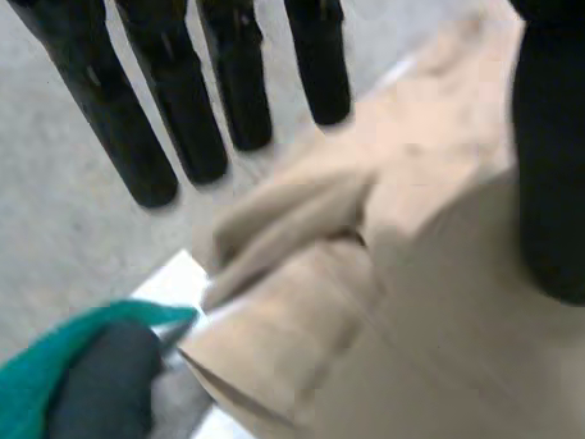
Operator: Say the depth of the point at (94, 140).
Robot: Roughly 58.4 cm from the viewpoint.
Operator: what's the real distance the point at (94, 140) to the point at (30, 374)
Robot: Roughly 40.2 cm.
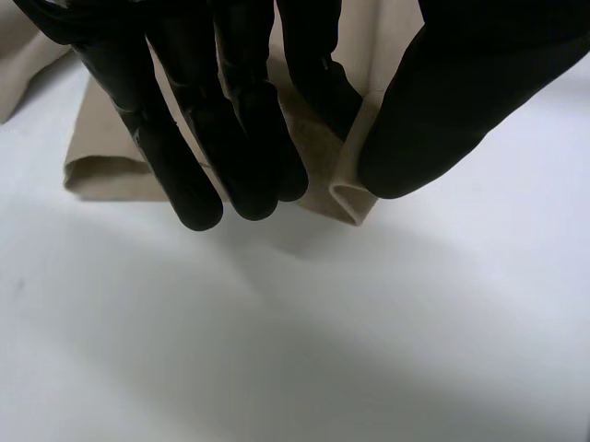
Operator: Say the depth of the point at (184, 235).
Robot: Roughly 46.8 cm from the viewpoint.
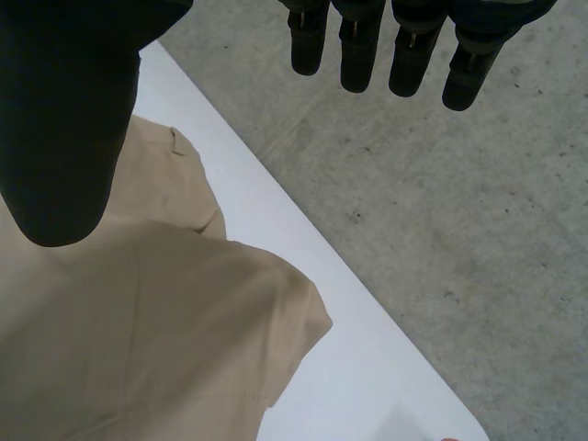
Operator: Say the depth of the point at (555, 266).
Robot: Roughly 54.6 cm from the viewpoint.
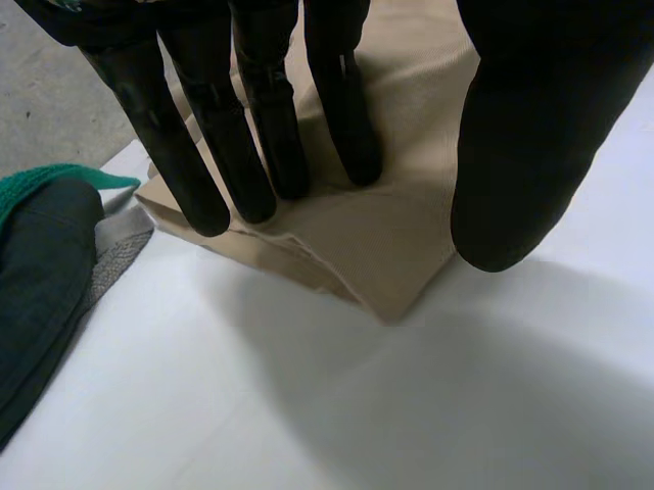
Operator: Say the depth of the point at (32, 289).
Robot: Roughly 21.5 cm from the viewpoint.
